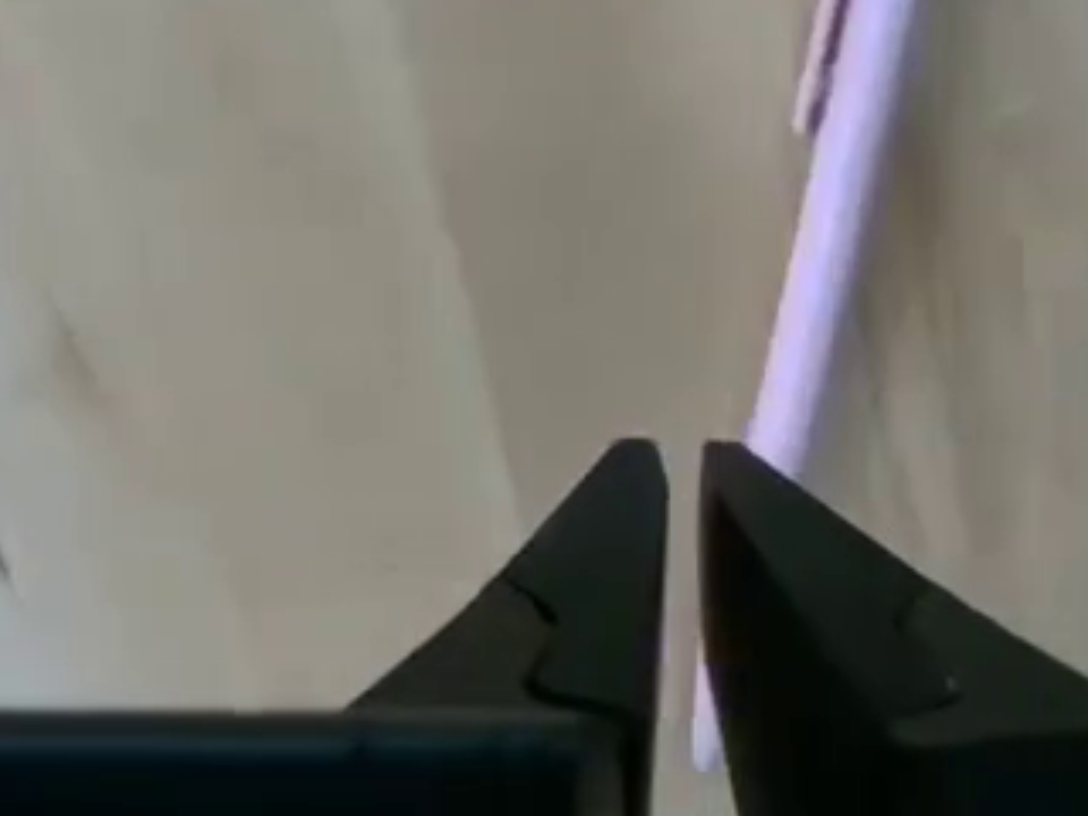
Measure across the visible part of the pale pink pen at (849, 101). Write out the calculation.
True size ≈ 1.3 cm
Edges: (800, 91), (897, 112)
Size in the image = √((897 - 800)² + (112 - 91)²) = 99 px
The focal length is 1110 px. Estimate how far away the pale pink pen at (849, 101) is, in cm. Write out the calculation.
Distance = focal length · true size / size in the image = 1110 · 1.3 / 99 = 14.6 cm
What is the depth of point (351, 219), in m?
0.147
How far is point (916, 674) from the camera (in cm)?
6.3
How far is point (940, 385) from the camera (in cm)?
15.3
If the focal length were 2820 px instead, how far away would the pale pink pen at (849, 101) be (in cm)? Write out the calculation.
Distance = focal length · true size / size in the image = 2820 · 1.3 / 99 = 37.0 cm
